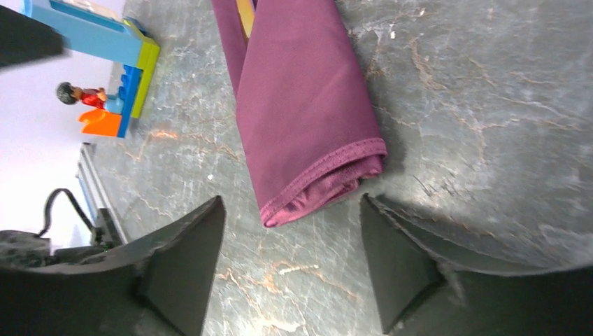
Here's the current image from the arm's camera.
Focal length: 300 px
Say the depth of the blue-and-orange toy block. In centimeters, please. Number only. (Use "null" if it's out of view.)
=> 36.6
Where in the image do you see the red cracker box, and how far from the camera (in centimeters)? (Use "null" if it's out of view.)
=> null
